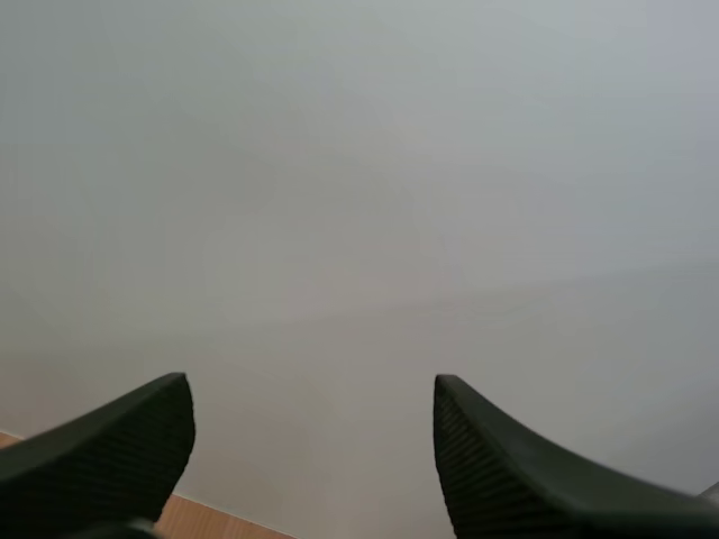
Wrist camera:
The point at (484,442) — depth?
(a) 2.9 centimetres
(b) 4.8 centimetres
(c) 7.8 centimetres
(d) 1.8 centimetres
(c) 7.8 centimetres
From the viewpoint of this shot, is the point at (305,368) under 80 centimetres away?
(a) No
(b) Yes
(b) Yes
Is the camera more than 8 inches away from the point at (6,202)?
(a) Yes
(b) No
(a) Yes
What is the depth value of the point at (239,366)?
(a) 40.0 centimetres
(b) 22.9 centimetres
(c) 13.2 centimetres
(a) 40.0 centimetres
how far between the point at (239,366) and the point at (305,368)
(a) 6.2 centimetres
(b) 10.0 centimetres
(a) 6.2 centimetres
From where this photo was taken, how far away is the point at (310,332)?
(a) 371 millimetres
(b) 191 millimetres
(a) 371 millimetres
